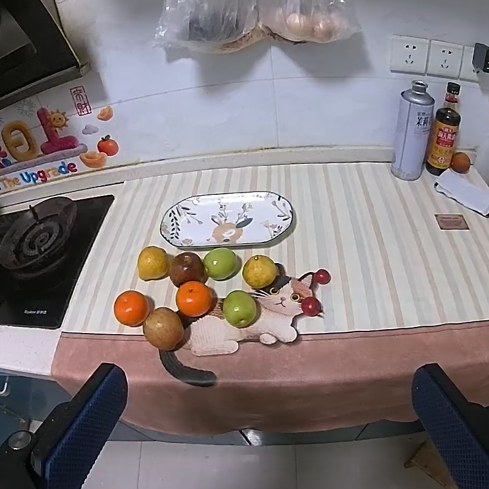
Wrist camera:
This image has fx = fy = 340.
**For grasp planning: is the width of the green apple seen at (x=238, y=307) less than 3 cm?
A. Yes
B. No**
B

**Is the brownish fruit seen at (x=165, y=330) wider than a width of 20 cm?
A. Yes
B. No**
B

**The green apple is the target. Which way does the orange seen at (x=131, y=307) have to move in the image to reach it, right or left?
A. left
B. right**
B

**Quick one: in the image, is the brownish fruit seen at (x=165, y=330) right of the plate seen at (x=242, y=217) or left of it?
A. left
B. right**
A

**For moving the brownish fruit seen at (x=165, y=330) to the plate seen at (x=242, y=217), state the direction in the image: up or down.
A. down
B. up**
B

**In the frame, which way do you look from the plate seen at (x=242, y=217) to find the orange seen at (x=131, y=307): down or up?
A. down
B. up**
A

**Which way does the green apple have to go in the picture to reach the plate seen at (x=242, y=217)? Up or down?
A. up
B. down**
A

